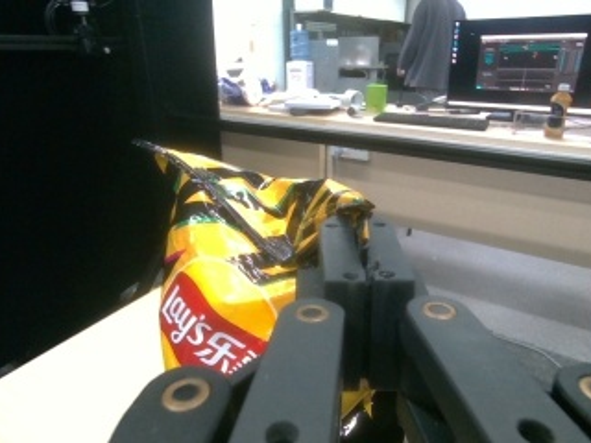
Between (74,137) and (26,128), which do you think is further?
(74,137)

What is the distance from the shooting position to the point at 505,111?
1.618m

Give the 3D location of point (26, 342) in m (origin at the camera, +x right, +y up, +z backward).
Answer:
(-0.843, -0.381, -1.297)

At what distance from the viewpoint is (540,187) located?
132.2cm

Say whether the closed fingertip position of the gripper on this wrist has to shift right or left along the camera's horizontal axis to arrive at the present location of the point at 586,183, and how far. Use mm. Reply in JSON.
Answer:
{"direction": "right", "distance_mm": 926}

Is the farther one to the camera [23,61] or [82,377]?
[23,61]

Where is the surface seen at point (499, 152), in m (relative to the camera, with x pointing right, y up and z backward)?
(0.482, 0.163, -0.922)

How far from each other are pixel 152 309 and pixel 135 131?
966 mm

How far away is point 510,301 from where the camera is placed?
1712mm

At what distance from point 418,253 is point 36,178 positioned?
5.592 feet

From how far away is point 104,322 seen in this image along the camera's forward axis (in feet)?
2.080

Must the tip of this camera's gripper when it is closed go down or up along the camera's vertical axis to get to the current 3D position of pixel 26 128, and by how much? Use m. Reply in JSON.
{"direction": "up", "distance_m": 0.269}

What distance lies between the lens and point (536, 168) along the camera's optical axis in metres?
0.896

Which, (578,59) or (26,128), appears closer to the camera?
(26,128)

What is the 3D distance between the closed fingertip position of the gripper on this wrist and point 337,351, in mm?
53

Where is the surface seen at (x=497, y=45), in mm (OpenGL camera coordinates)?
(805, 702, -1551)

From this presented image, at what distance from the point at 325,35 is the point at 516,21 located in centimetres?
332.6

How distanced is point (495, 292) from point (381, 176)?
30.18 inches

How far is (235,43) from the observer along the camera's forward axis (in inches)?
87.90

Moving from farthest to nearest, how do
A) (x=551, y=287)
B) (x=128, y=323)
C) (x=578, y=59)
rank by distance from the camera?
(x=551, y=287), (x=578, y=59), (x=128, y=323)

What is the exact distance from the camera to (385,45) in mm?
3947

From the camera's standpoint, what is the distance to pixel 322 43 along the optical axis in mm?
4411

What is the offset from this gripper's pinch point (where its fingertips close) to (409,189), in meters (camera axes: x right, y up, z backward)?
(0.440, 0.136, -1.474)

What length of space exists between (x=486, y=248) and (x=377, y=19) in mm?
2982

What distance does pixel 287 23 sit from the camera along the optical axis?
444.1 centimetres

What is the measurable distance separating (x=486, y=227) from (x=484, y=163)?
625 mm

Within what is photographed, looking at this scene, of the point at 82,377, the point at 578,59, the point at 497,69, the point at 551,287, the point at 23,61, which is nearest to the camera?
the point at 82,377
